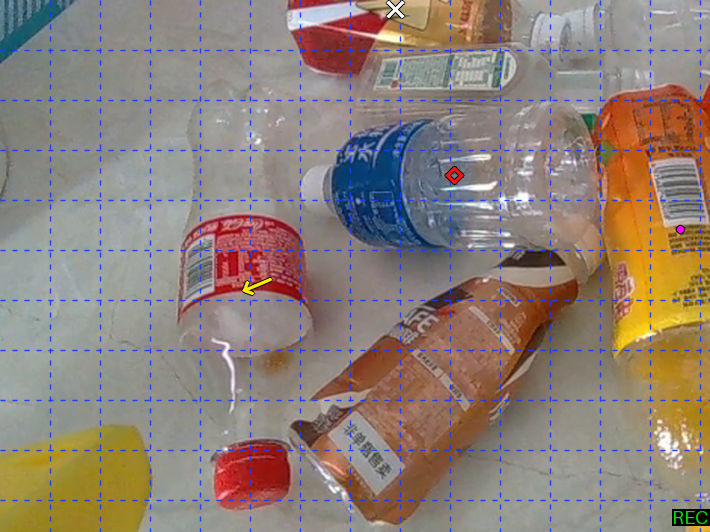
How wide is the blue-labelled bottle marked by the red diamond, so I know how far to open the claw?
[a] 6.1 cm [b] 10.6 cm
a
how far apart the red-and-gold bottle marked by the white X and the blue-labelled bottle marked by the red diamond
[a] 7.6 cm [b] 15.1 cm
b
